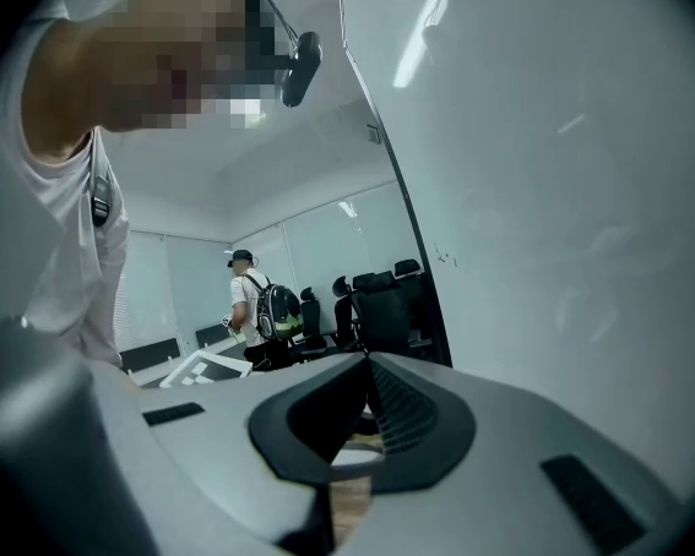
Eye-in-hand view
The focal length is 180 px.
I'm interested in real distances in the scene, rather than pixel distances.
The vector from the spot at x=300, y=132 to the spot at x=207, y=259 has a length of 245 cm.
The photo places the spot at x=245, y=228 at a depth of 289 cm.
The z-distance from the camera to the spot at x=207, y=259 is 256 cm.
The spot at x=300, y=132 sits 240 cm from the camera.
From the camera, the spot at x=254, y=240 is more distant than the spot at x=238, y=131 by 86 cm.
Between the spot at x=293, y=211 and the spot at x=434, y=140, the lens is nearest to the spot at x=434, y=140.
